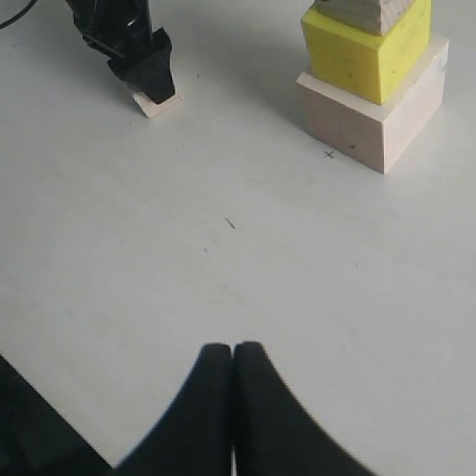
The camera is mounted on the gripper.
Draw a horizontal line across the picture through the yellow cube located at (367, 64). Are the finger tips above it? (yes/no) no
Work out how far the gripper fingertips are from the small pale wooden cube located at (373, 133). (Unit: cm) ~32.0 centimetres
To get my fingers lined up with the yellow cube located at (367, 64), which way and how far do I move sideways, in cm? 9.5 centimetres to the right
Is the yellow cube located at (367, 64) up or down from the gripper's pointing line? up
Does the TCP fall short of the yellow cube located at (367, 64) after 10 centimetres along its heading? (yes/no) yes
